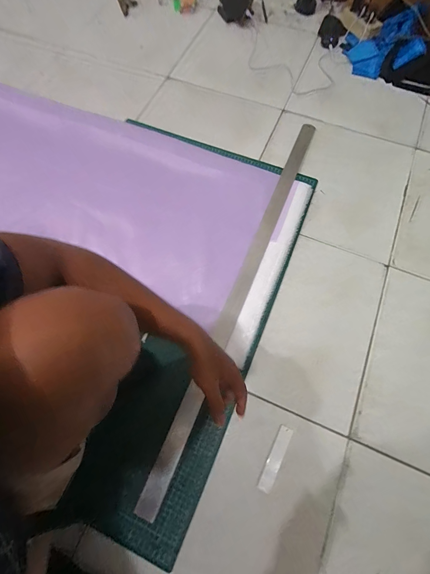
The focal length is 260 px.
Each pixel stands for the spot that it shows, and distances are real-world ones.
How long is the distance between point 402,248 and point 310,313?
0.29 meters

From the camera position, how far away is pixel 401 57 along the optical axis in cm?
80.2

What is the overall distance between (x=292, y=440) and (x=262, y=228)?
463mm

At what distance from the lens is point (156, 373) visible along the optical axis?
1.818ft

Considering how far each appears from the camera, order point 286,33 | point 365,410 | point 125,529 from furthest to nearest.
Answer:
point 286,33 > point 365,410 > point 125,529

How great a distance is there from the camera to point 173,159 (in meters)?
0.71

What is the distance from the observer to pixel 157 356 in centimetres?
56.9

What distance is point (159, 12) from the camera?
0.95 m

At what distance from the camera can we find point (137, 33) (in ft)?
3.16

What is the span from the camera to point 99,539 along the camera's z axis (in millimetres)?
463

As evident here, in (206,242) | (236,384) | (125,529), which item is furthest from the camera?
(206,242)

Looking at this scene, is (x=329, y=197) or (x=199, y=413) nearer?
(x=199, y=413)

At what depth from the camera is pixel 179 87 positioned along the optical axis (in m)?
0.81

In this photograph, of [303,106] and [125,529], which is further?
[303,106]

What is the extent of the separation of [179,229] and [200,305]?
217 millimetres

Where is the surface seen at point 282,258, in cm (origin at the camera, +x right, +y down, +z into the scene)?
(15.8, -6.6, 61.6)

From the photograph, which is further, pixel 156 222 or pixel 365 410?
pixel 156 222

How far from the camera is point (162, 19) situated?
95.1 centimetres

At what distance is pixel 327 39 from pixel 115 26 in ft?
2.46

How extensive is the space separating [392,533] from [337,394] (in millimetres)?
217

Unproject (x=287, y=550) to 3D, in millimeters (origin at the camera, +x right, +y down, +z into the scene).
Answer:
(123, 446, 444)

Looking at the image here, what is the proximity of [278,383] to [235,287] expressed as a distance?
0.736ft

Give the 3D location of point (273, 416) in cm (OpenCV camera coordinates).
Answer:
(11.6, 25.9, 52.1)
